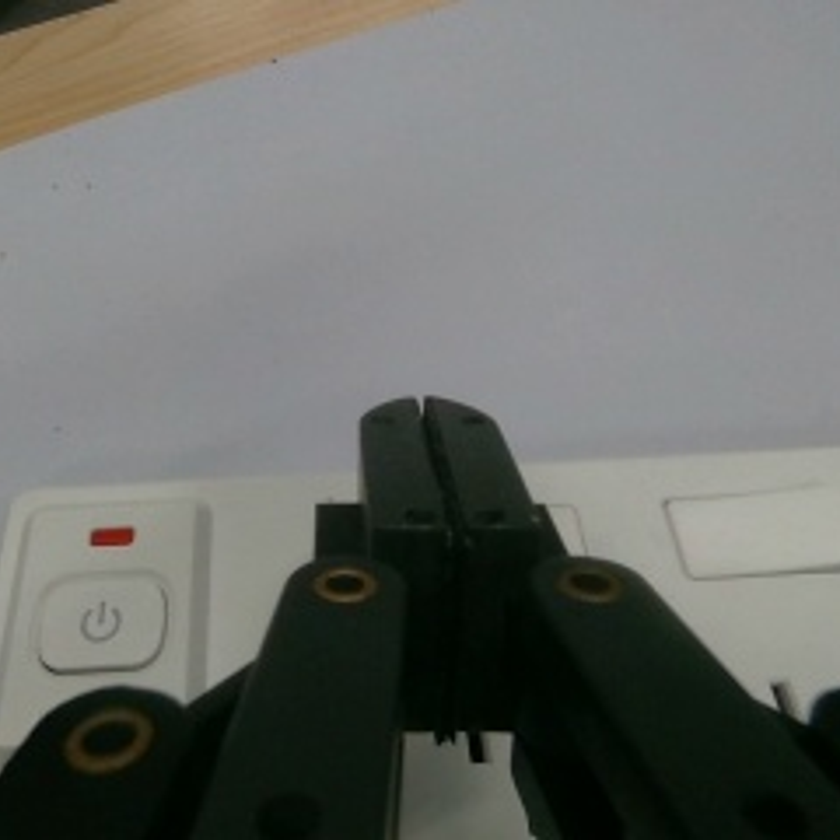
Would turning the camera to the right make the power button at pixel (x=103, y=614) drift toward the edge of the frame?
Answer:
Yes
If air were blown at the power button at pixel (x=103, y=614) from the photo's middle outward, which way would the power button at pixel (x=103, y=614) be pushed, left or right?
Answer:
Left
